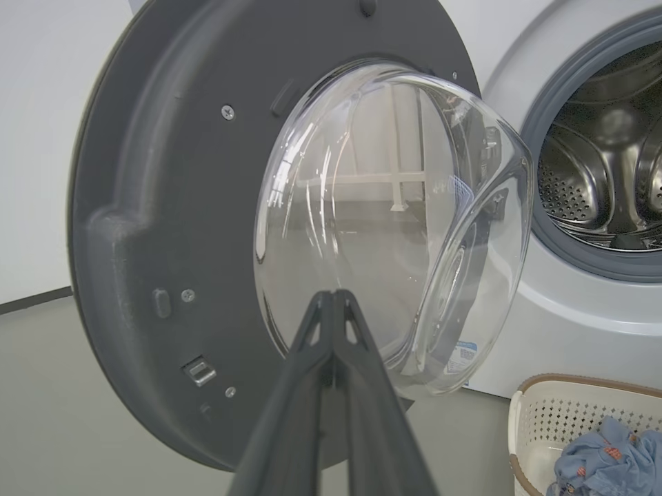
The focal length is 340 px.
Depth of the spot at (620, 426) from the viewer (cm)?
45.8
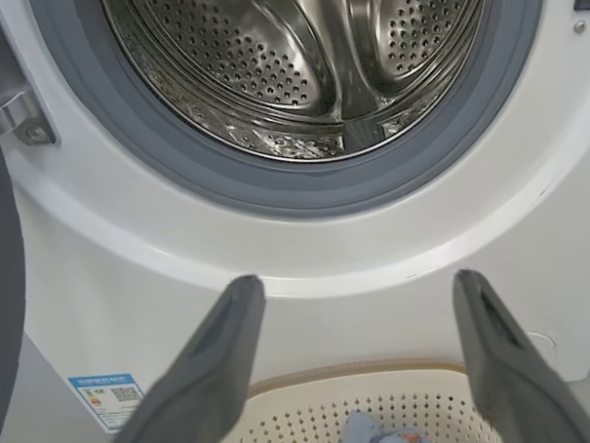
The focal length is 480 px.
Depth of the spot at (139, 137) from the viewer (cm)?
36.4
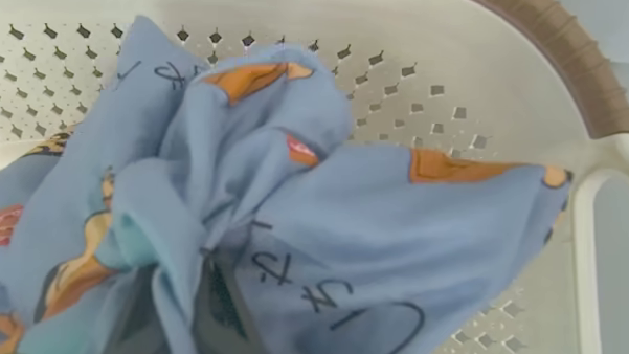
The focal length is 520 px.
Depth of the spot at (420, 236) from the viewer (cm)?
10.3
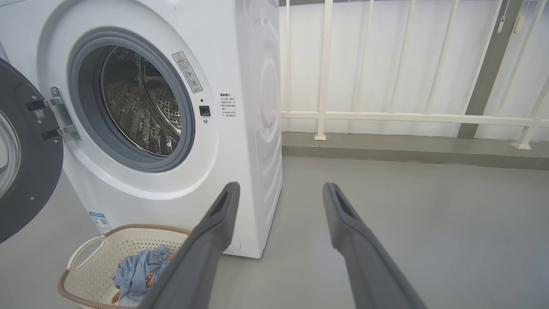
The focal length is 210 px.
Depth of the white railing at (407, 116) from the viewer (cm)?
113.3
